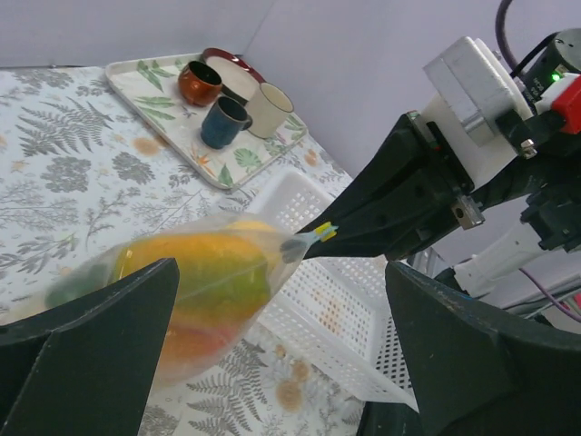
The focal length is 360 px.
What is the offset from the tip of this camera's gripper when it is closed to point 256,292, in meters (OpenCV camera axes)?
(-0.016, 0.027, 0.076)

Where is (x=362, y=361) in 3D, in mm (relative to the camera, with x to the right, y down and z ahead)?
(102, 180, 455)

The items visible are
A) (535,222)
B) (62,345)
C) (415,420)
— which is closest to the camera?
(62,345)

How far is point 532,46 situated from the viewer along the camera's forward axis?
2.379 ft

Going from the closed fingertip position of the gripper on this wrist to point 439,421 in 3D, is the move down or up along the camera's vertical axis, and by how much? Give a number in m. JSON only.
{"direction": "down", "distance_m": 0.036}

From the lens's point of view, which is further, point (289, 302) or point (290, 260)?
point (289, 302)

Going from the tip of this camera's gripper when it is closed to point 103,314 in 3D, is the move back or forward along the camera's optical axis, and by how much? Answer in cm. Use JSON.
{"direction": "back", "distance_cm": 6.1}

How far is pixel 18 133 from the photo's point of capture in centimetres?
44.6

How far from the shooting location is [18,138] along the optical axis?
442 millimetres

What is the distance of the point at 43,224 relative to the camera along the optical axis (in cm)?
39.9

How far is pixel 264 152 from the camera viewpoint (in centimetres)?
76.4

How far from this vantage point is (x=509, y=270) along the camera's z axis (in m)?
0.590

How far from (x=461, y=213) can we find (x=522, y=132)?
0.204 feet

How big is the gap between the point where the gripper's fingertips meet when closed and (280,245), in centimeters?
9.2

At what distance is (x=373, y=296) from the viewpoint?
26.65 inches

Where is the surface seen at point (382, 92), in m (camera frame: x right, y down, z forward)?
(0.251, -0.326, 0.897)

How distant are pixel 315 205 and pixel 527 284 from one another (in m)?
0.692

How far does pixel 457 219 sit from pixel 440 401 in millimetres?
139

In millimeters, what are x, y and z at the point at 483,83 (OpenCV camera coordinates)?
(90, -62, 158)

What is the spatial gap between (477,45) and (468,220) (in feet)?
0.302

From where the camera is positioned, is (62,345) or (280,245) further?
(280,245)

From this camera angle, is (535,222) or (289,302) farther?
(535,222)

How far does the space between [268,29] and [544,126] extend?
0.947m

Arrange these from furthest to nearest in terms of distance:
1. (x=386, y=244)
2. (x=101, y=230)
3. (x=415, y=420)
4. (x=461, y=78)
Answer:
(x=415, y=420) → (x=101, y=230) → (x=386, y=244) → (x=461, y=78)

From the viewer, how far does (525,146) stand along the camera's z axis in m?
0.163

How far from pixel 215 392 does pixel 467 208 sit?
33.9 centimetres

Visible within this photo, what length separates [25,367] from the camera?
0.062 m
